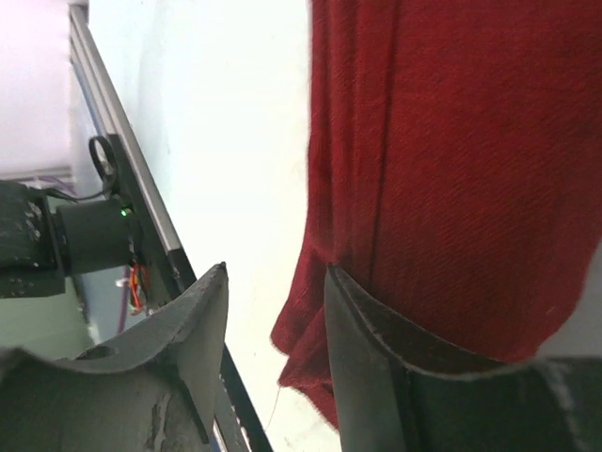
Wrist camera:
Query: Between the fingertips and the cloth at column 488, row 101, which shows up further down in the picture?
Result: In the picture, the fingertips appear further down.
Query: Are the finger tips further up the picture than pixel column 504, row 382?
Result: Yes.
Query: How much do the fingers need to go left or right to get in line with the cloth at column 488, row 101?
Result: Roughly 5.0 centimeters right.
